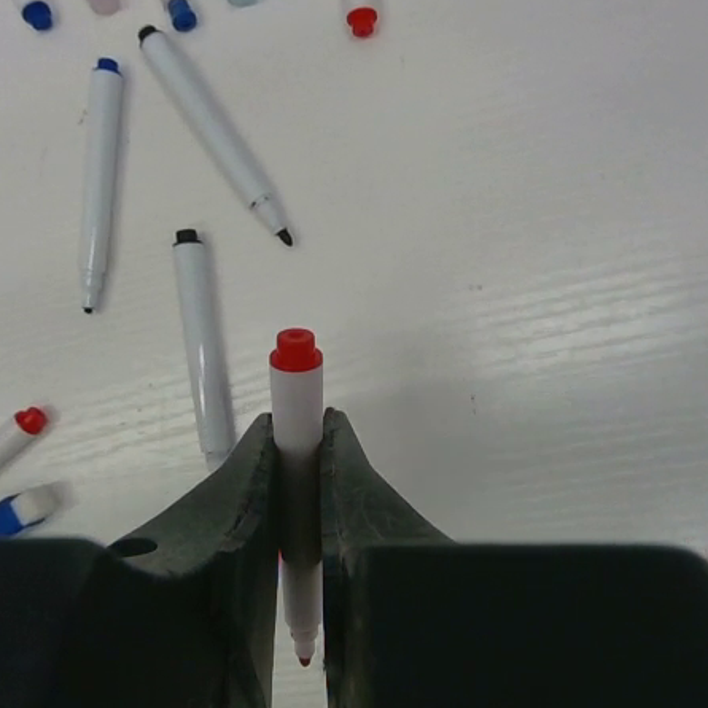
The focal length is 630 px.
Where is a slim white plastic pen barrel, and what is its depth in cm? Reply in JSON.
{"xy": [204, 346], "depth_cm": 20.2}
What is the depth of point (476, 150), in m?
0.19
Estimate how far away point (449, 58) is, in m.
0.20
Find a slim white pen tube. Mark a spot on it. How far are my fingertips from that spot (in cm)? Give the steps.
Where the fingertips would meet: pixel (303, 428), depth: about 14.9 cm
Slim white pen tube: pixel (180, 80), depth: about 20.5 cm
Ahead = object depth - fingertip depth = 20.5 - 14.9 = 5.6 cm
Right of the fingertips: about -4.2 cm
Down from the fingertips: about -10.6 cm
Total distance = sqrt(ahead^2 + right^2 + down^2) = sqrt(5.6^2 + (-4.2)^2 + (-10.6)^2) = 12.7 cm
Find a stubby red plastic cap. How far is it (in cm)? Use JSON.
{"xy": [296, 354], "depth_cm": 11.6}
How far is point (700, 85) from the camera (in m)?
0.18
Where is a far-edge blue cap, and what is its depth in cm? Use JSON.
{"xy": [183, 16], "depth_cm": 20.5}
